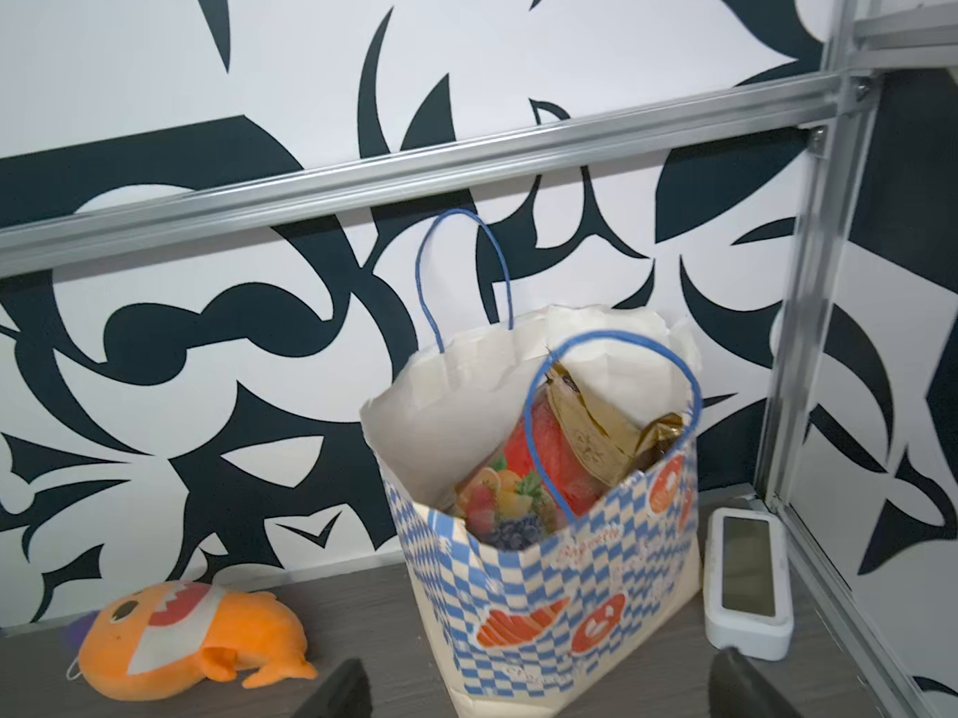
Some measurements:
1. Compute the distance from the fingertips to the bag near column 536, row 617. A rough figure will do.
Approximately 19 cm.
